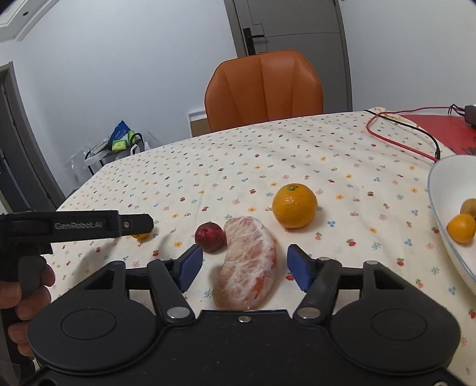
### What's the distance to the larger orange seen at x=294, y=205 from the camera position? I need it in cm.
It's roughly 17.8 centimetres from the lens.

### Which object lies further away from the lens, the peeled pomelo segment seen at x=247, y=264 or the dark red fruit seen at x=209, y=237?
Looks like the dark red fruit.

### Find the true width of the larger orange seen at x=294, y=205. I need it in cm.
Just about 3.9 centimetres.

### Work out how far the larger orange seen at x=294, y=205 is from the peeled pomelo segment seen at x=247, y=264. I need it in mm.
~62 millimetres

